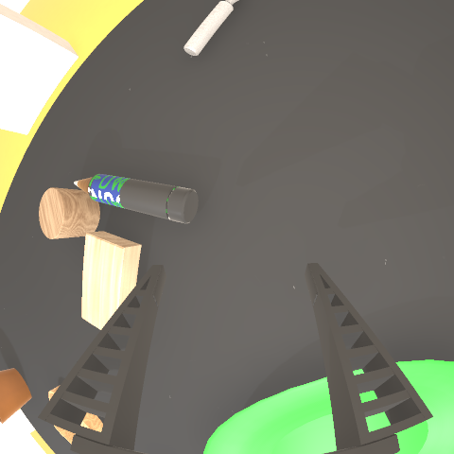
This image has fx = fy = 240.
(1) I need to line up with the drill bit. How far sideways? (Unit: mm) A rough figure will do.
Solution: My estimate is 17 millimetres to the left.
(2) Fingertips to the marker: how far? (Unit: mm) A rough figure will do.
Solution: roughly 64 millimetres
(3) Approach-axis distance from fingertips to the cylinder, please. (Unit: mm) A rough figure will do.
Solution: 37 millimetres ahead.
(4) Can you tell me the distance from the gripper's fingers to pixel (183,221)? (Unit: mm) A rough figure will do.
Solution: About 40 millimetres from pixel (183,221).
